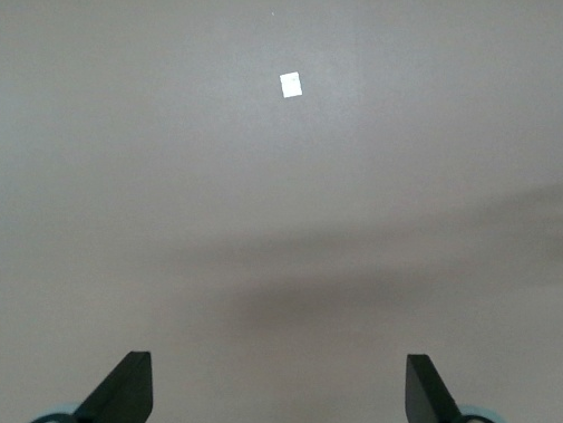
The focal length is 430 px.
Operator: What's the range from the camera to the spot at pixel (162, 147)?
Robot: It's roughly 23.1 in from the lens.
Operator: Checking: how far is the spot at pixel (539, 297) from the spot at pixel (329, 112)?
Robot: Close to 15.5 in.
Operator: Would the small white square at (290, 84) be more than 13 in from the camera in this shot? True or false?
Robot: true
Operator: Work out how far the spot at pixel (291, 390) is from the camera's viewpoint.
Robot: I'd estimate 25.2 in.
